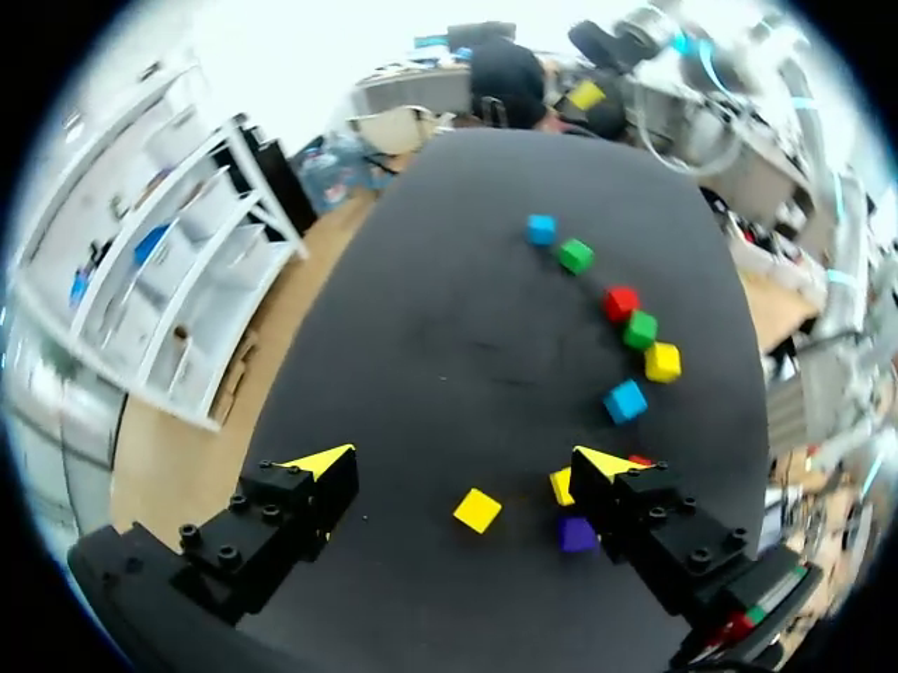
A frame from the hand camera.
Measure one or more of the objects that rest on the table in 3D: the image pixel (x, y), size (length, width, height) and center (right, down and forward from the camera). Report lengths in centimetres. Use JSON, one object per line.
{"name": "blue cube", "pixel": [626, 401], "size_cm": [3.7, 3.6, 3.0], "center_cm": [17.5, 6.9, 25.6]}
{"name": "yellow cube", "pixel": [662, 361], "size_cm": [3.7, 3.4, 3.1], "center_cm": [23.5, 3.0, 26.6]}
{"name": "green cube", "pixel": [640, 332], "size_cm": [3.7, 3.7, 3.1], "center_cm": [21.7, -0.5, 29.0]}
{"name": "green cube", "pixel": [574, 255], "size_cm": [3.8, 3.6, 3.0], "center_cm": [16.5, -10.3, 35.6]}

